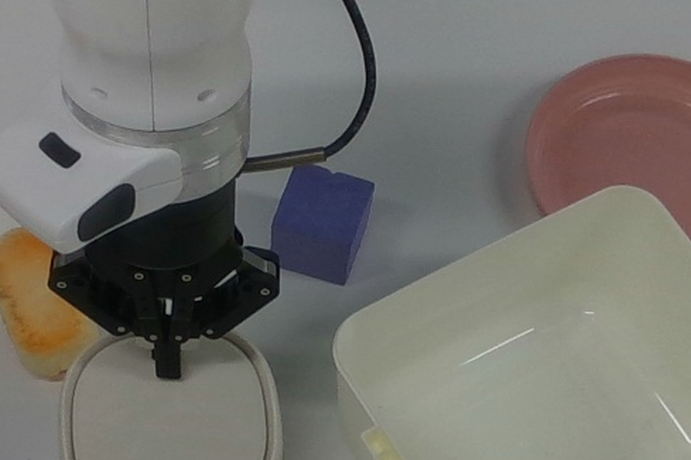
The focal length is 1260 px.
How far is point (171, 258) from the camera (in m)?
0.631
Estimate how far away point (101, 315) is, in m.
0.704
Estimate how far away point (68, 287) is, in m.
0.686
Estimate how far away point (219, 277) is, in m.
0.681
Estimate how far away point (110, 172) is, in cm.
55.6
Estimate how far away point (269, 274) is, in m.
0.690
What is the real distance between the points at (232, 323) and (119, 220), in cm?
15.0
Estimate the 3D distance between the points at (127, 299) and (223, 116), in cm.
18.6
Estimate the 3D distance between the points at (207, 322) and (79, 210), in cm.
17.5
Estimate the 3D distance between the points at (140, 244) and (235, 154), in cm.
6.9
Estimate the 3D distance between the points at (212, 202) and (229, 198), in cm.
1.7
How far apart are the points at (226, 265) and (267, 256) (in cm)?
3.5
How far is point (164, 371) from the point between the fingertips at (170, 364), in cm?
1.4
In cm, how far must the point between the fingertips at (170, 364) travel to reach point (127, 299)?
5.9
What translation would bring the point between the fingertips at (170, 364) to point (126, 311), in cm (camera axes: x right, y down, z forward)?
-2.0, -3.1, -4.7
